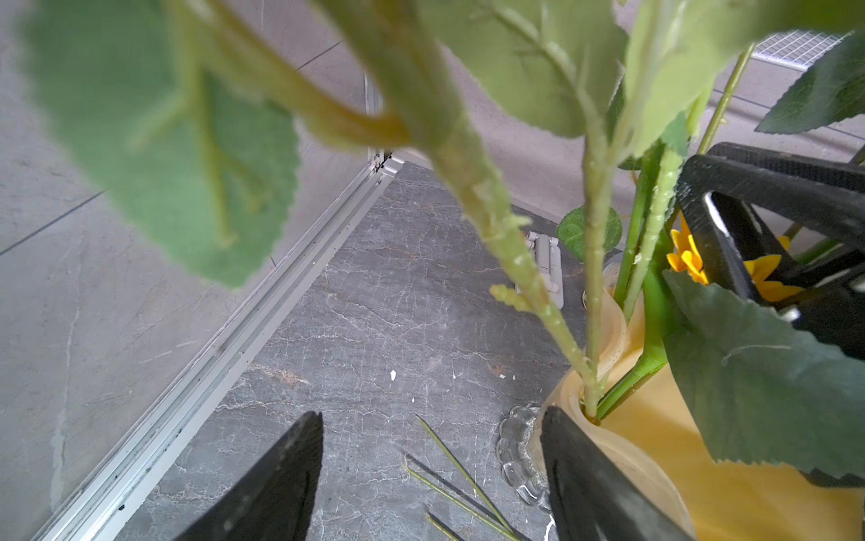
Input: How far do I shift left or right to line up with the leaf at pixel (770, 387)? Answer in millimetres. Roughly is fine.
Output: Right by 116 millimeters
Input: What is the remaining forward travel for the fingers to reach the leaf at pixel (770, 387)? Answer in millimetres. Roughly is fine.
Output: 11 millimeters
